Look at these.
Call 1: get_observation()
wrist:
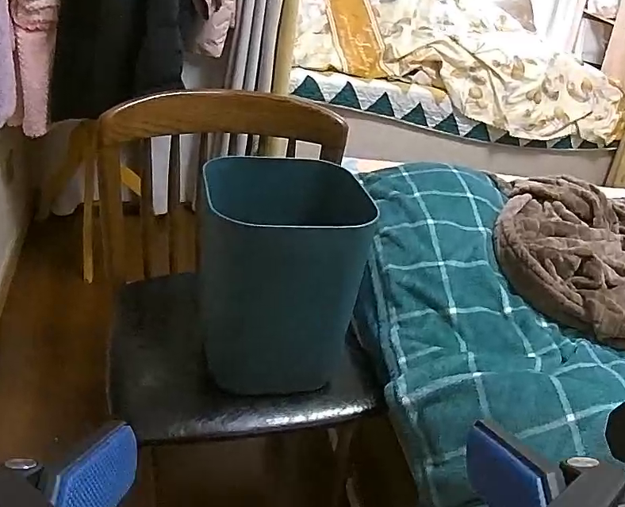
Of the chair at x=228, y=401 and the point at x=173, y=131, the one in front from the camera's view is the chair at x=228, y=401.
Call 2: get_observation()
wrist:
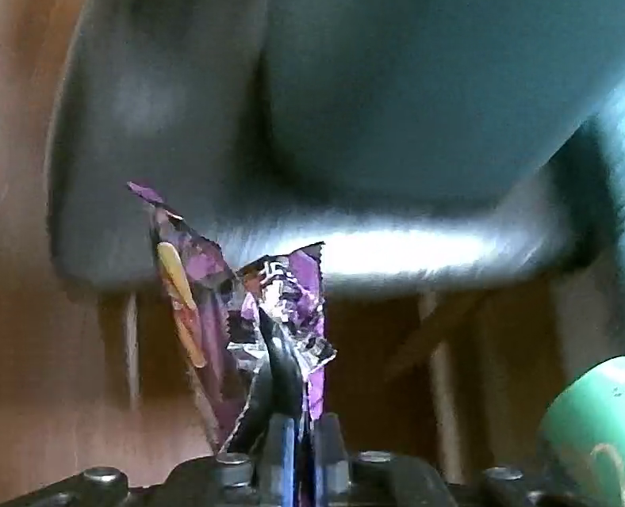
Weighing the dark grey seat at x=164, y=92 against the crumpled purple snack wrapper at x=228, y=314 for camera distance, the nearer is the crumpled purple snack wrapper.
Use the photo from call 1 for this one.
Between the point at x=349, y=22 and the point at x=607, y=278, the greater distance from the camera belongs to the point at x=349, y=22.
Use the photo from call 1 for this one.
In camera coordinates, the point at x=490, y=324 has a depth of 35.8 inches.
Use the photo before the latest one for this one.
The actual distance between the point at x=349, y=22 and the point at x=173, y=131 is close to 55.5 inches.
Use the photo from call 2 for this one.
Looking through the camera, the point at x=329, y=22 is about 11.7 inches away.
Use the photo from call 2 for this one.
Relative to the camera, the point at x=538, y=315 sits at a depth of 25.9 inches.
